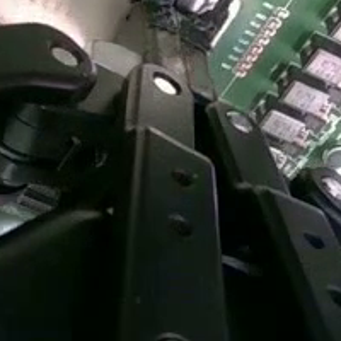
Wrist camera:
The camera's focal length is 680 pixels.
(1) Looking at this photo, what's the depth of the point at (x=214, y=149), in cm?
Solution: 11.7 centimeters
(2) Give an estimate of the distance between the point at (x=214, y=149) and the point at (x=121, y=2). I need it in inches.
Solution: 2.0 inches
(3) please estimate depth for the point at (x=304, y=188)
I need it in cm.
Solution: 12.4 centimeters
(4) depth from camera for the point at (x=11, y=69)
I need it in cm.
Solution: 9.8 centimeters
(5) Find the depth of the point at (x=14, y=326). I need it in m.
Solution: 0.070 meters
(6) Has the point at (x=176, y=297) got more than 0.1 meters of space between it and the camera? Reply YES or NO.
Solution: NO
